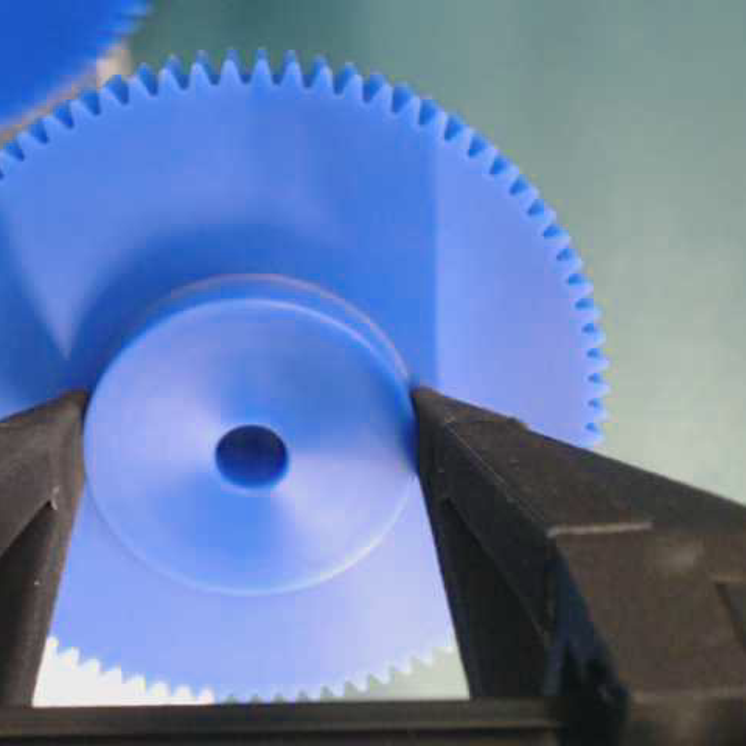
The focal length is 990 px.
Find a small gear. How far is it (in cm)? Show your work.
Pixel: (241, 255)
Opposite edges: (81, 510), (514, 168)
Size in the image = sqrt((514 - 81)**2 + (510 - 168)**2) = 552 px
True size ~ 8.9 cm
Distance = focal length * true size / size in the image = 990 * 8.9 / 552 = 16.0 cm
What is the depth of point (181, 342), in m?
0.148
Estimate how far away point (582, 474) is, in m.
0.115
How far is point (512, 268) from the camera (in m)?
0.162
